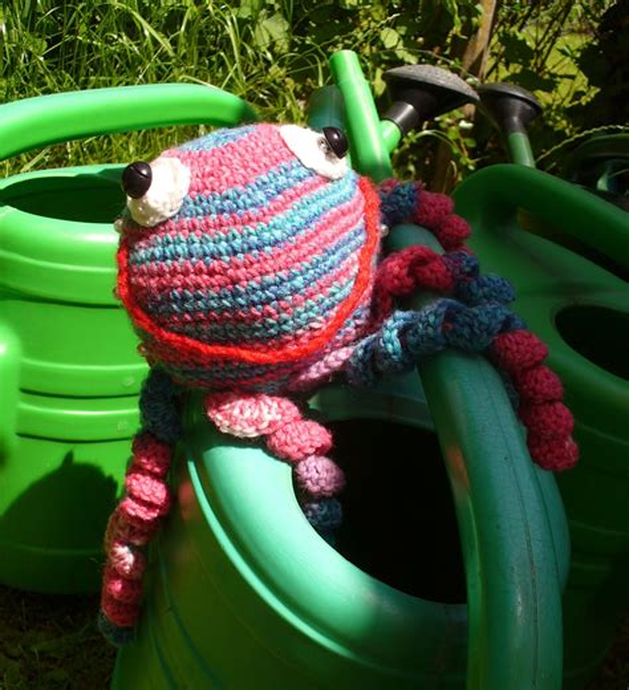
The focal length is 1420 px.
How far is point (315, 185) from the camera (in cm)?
83.4
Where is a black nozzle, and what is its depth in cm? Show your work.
Location: (423, 94)
Opposite edges: (392, 98), (471, 88)
Apparent size = sqrt((471 - 392)**2 + (98 - 88)**2) = 80 px
True size ~ 6.7 cm
Depth = focal length * true size / apparent size = 1420 * 6.7 / 80 = 118.9 cm
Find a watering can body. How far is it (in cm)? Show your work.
Location: (340, 593)
Opposite edges: (145, 605), (559, 502)
Apparent size = sqrt((559 - 145)**2 + (605 - 502)**2) = 427 px
True size ~ 24.4 cm
Depth = focal length * true size / apparent size = 1420 * 24.4 / 427 = 81.1 cm
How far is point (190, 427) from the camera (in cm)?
90.1
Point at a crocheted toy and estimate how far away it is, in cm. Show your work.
Location: (288, 315)
Opposite edges: (145, 386), (467, 231)
Apparent size = sqrt((467 - 145)**2 + (386 - 231)**2) = 357 px
True size ~ 21.0 cm
Depth = focal length * true size / apparent size = 1420 * 21.0 / 357 = 83.5 cm
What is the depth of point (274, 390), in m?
0.871
